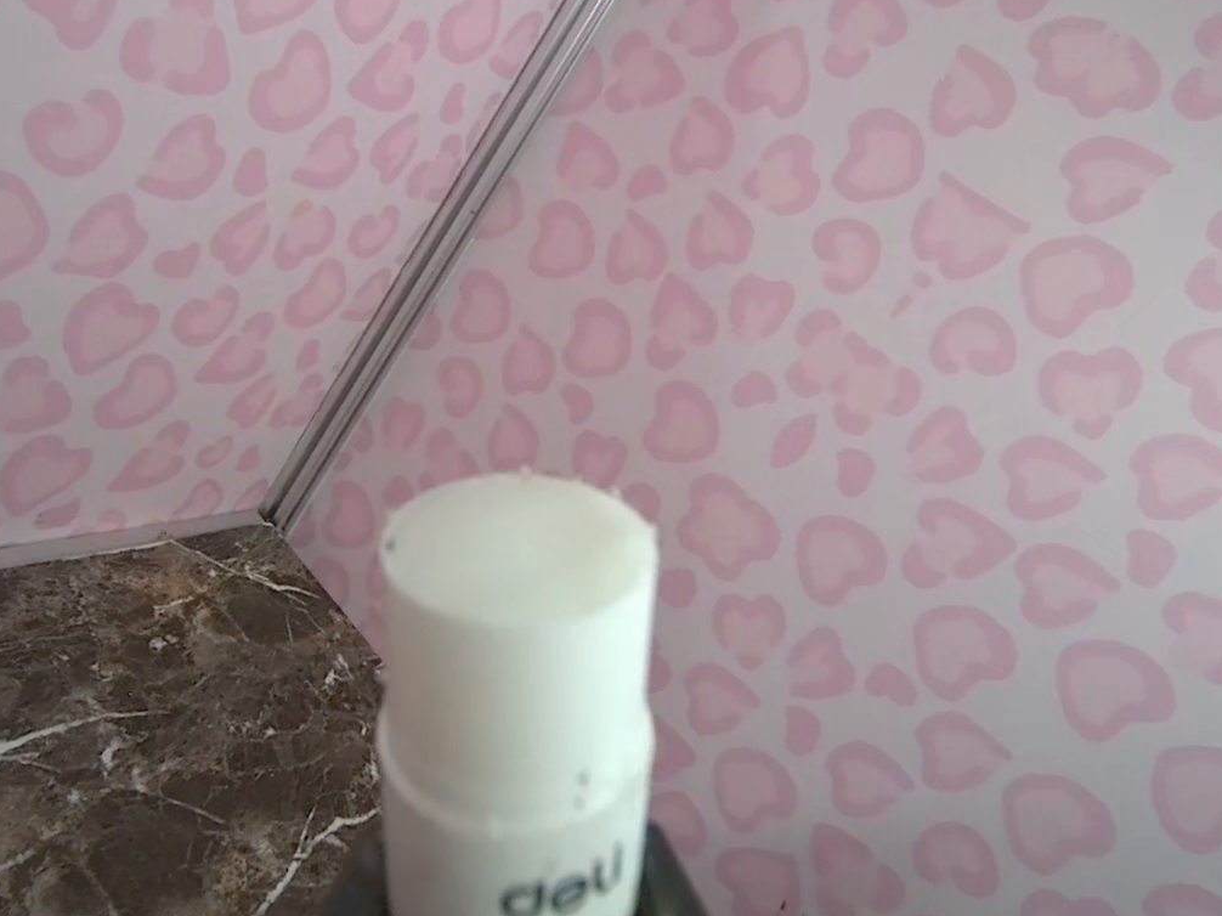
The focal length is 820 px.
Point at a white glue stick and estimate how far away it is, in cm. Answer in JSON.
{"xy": [468, 830], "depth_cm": 6.4}
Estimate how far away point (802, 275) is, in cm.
70.0
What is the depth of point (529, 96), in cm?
78.1
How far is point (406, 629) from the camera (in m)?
0.063
